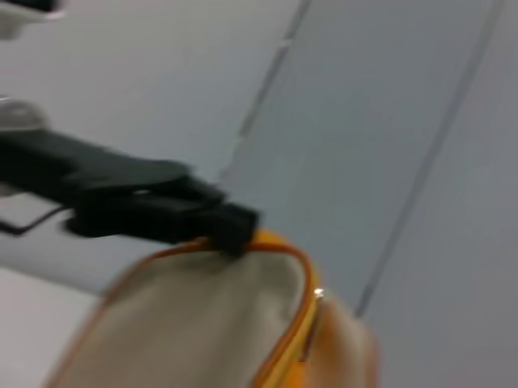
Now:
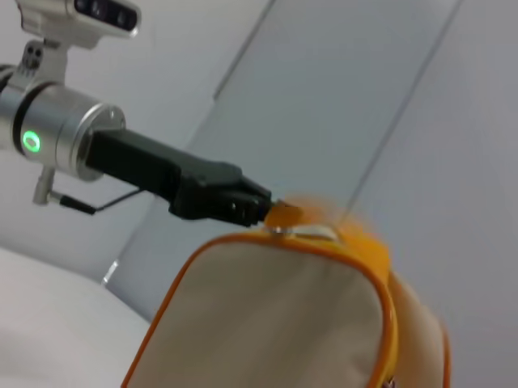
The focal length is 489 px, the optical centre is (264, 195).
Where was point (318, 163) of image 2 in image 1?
[359, 171]
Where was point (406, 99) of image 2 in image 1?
[460, 88]
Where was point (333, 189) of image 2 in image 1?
[377, 200]
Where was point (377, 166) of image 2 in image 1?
[428, 170]
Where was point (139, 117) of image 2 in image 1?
[169, 134]
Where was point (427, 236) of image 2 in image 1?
[493, 252]
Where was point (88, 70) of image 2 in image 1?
[111, 89]
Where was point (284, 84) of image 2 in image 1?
[321, 86]
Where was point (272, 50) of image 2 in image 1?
[308, 51]
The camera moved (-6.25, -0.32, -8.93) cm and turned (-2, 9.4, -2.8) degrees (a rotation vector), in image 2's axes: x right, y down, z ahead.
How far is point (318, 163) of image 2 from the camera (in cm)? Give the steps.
Match in image 1: (359, 171)
Lens distortion: small
Corrected for the turn = (359, 171) rotated by (2, -9.4, 2.8) degrees = (279, 157)
Shift in x = 279 - 318 = -39 px
Pixels from centre = 279 - 264 = 15 px
Depth = (focal length * move right - pixels from centre * move ahead) / shift = (489 * (-6.25) - 15 * (-8.93)) / (-39) = (-3056.25 - (-133.95)) / (-39) = -2922.3 / (-39) = 74.9 cm
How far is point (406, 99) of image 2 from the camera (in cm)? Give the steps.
Match in image 1: (460, 88)
Lens distortion: small
Corrected for the turn = (460, 88) rotated by (2, -9.4, 2.8) degrees = (378, 83)
Shift in x = 378 - 406 = -28 px
Pixels from centre = 378 - 264 = 114 px
Depth = (focal length * move right - pixels from centre * move ahead) / shift = (489 * (-6.25) - 114 * (-8.93)) / (-28) = (-3056.25 - (-1018.02)) / (-28) = -2038.23 / (-28) = 72.8 cm
